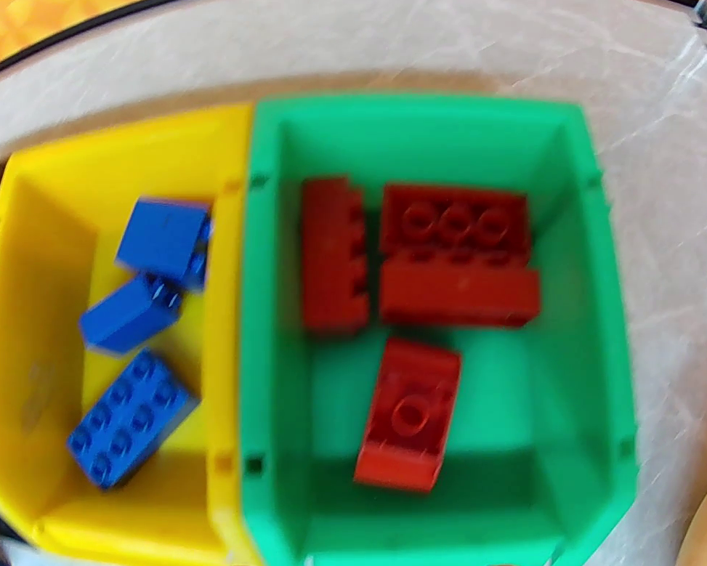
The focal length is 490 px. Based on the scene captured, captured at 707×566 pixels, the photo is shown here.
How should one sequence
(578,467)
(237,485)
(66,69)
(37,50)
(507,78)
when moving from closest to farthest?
(237,485) → (578,467) → (507,78) → (66,69) → (37,50)

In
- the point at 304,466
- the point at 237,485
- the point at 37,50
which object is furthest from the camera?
the point at 37,50

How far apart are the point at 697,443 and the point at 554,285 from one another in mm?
127

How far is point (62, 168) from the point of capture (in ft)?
0.574

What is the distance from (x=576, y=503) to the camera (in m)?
0.146

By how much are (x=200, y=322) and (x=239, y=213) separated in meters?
0.087

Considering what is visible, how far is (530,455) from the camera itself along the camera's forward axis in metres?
0.197

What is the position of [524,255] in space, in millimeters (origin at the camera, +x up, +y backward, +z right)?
(12, -196, 71)

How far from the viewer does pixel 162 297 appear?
20.2cm

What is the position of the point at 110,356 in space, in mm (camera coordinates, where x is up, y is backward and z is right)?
(-34, -220, -121)

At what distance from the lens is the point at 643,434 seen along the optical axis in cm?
19.7

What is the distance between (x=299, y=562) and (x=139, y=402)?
0.099m

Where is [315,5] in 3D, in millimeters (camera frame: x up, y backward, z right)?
(183, -278, -25)

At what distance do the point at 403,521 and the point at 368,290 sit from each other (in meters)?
0.101

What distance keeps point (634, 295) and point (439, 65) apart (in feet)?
0.540

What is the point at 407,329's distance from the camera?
21.5 centimetres

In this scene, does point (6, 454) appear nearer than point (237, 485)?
No

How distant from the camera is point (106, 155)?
0.563 ft

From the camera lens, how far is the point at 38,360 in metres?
0.181

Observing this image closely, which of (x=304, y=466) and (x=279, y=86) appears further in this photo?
(x=279, y=86)

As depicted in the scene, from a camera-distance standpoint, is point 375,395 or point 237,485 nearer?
point 237,485

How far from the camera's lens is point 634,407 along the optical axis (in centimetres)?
12.9

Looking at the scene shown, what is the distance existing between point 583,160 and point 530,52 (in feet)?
0.487
